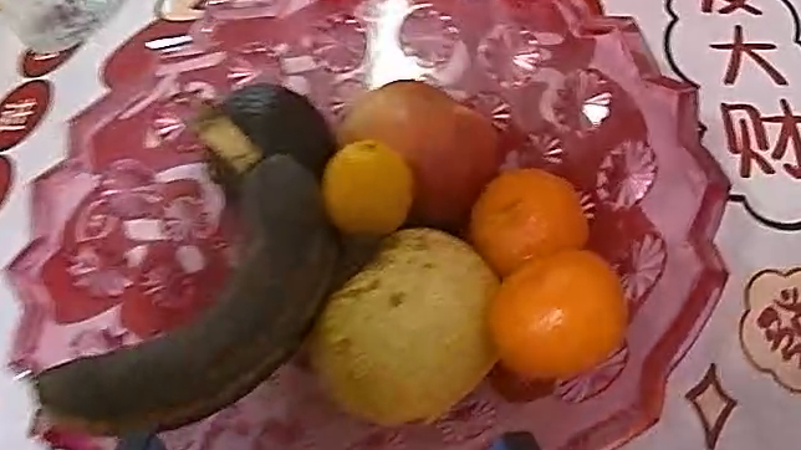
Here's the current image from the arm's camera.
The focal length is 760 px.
Input: Which way, left or right in the camera's view, would the dark overripe banana move if kicked on the side turned away from the yellow pear?
Output: right
Input: Cropping steadily from the left border, which object starts losing pixels first: the apple or the avocado?
Output: the avocado
Input: Treating the picture as a map oriented with south at the top, which is further south: the avocado or the yellow pear?
Output: the avocado
Input: Which way, left or right, should the view swing so the shot moves off the avocado and onto the apple?
Output: right
Input: An instruction says 'move ___ from the yellow pear to reach the dark overripe banana' in the camera's view. Which word would make it wrong, right or left?
Output: right
